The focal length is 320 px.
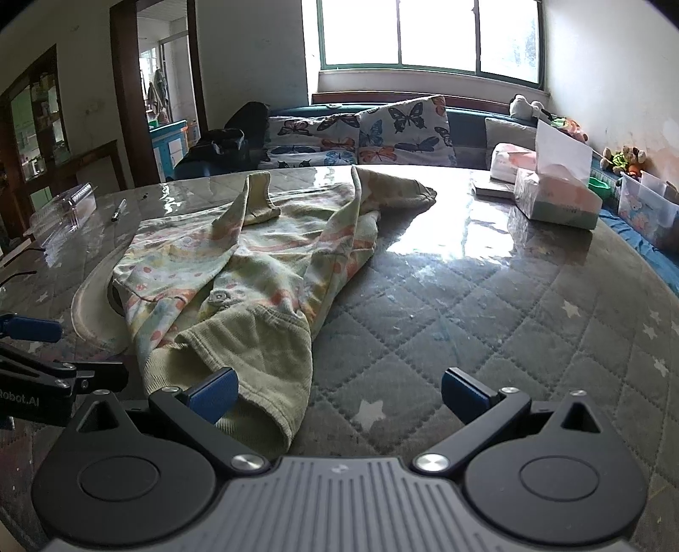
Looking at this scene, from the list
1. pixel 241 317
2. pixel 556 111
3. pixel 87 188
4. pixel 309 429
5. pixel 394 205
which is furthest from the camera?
pixel 556 111

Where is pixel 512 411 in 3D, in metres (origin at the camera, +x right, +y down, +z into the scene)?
(0.048, 0.032, 0.073)

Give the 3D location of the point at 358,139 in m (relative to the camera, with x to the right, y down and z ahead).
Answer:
(0.117, -0.933, 1.753)

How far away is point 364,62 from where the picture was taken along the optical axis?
223.0 cm

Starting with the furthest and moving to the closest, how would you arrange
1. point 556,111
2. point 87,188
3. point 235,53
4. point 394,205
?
point 556,111 > point 235,53 > point 87,188 > point 394,205

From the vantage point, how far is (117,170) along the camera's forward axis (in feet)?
7.04

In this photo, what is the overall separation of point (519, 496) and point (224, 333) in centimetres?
17.0

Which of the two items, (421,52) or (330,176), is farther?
(421,52)

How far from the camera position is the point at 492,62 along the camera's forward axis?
2026 millimetres

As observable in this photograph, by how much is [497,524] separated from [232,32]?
8.274 feet

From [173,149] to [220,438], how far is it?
12.809 ft

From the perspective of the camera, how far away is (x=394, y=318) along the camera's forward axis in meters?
0.24

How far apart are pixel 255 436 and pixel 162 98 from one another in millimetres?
4521

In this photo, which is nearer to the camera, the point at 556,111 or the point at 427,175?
the point at 427,175

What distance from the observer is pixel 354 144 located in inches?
69.37

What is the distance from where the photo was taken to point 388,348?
21.3 cm

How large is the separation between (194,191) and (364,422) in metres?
0.55

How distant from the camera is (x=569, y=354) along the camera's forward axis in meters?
0.19

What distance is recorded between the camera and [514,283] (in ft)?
0.87

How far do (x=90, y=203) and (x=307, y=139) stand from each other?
148.1cm

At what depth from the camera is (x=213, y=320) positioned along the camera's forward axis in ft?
0.59

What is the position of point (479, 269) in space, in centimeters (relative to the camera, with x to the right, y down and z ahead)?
(13.6, -2.3, 28.5)

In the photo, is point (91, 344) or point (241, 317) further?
point (91, 344)
